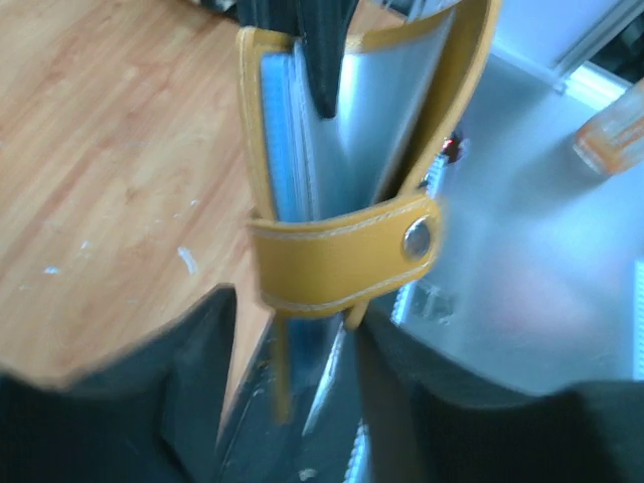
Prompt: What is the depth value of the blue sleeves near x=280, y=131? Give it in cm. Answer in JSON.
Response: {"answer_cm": 10.0}

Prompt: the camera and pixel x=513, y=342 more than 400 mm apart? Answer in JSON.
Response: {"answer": true}

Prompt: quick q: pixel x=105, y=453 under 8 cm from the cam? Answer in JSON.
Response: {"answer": true}

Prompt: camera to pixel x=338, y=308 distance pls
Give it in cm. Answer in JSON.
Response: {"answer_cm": 10.4}

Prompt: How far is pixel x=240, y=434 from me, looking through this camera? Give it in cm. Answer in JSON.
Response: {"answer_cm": 42.2}

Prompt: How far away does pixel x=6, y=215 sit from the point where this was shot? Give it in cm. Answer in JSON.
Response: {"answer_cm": 42.9}

